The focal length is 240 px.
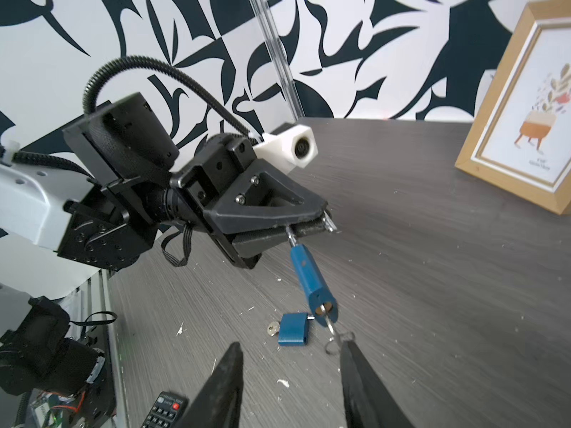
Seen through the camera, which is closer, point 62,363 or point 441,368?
point 441,368

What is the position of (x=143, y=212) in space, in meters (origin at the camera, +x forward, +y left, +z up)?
(0.244, 0.140, 0.001)

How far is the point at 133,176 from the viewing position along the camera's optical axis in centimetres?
20.8

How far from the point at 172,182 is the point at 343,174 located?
1.271 feet

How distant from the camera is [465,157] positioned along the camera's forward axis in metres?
0.360

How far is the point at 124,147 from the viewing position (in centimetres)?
19.7

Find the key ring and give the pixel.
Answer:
(336,339)

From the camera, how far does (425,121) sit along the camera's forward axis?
512mm

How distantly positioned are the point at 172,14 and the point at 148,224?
0.589 meters

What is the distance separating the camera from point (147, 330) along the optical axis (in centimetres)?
41.9

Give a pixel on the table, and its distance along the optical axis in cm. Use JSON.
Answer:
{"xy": [485, 296], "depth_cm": 24.7}

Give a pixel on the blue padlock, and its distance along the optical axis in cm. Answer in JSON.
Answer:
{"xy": [308, 274], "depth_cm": 12.6}

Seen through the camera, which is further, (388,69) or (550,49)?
(388,69)

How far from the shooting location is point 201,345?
35.4cm

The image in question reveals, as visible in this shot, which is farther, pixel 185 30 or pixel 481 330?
pixel 185 30

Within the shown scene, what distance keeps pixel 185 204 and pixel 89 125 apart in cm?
9.0

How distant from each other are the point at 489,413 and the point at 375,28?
63.2cm

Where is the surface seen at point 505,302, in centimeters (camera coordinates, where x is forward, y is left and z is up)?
(23.7, -22.6, -8.5)

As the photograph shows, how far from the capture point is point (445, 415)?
200 millimetres

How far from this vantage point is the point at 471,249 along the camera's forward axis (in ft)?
0.943
